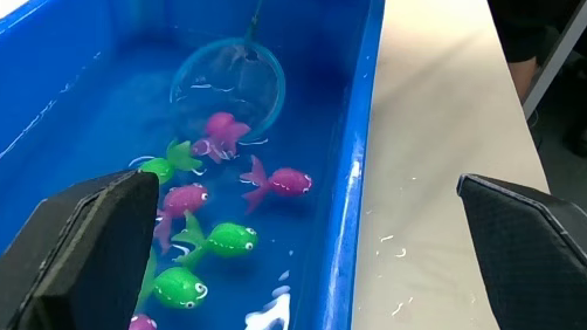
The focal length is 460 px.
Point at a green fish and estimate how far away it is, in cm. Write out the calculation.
Location: (232, 240)
Edge pixels: (176, 236), (245, 255)
Size in the image = sqrt((245 - 176)**2 + (255 - 236)**2) = 72 px
True size ~ 3.4 cm
Distance from the camera = focal length * true size / size in the image = 460 * 3.4 / 72 = 21.7 cm
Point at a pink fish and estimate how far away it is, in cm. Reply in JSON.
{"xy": [285, 181], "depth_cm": 24.6}
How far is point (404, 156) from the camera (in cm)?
31.7
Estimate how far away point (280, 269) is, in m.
0.22
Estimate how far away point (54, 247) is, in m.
0.06
